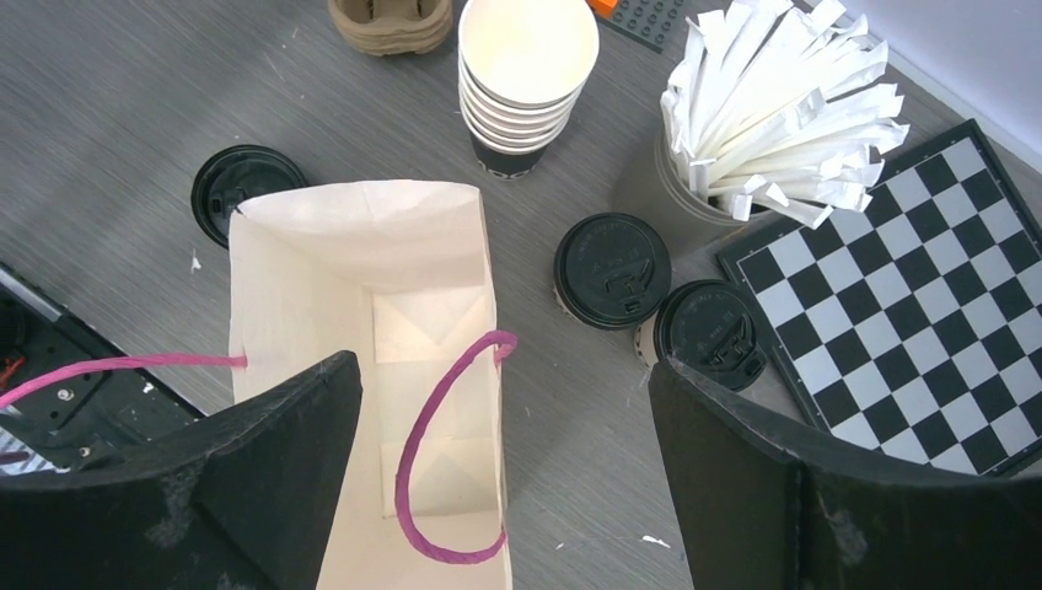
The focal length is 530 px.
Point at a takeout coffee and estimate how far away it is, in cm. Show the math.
Location: (610, 272)
Opposite edges: (553, 271), (671, 271)
Size in pixels = 671 - 553 = 118 px
Real size: about 8.8 cm
Depth = focal length * real size / size in pixels = 530 * 8.8 / 118 = 39.5 cm
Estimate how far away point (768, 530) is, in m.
0.082
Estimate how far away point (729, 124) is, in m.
0.353
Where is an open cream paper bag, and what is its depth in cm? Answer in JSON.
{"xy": [358, 235], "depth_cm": 28.1}
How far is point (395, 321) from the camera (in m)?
0.496
